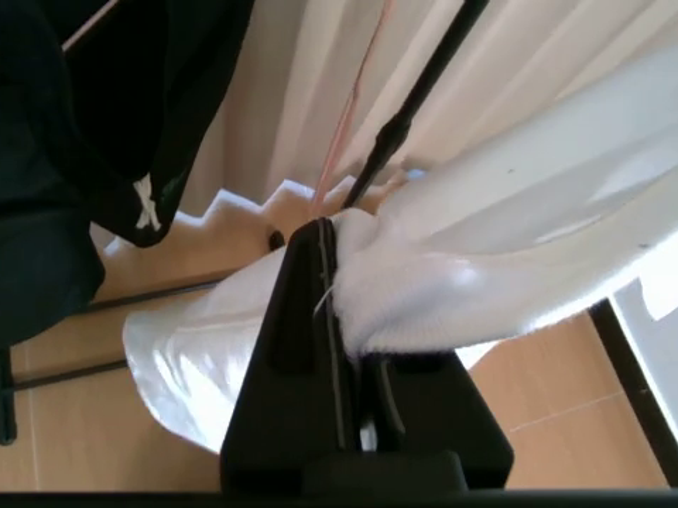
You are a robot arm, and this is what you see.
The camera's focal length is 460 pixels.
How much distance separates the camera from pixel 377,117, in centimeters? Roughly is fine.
107 centimeters

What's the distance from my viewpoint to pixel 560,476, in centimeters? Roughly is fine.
126 centimeters

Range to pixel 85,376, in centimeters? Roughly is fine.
111 centimeters

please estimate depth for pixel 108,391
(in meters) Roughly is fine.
1.11 meters

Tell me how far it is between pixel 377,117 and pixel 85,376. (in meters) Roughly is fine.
0.96 meters

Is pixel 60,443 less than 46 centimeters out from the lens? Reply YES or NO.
NO

